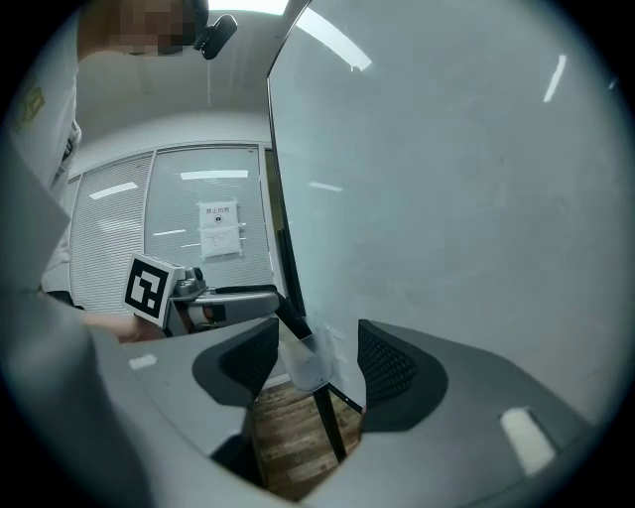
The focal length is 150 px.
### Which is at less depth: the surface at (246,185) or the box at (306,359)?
box at (306,359)

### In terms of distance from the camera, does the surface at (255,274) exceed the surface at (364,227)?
Yes

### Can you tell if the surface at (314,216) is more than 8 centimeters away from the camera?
Yes

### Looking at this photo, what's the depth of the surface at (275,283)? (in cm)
127.4

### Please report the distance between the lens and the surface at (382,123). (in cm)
9.6

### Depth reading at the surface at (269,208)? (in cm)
134.4

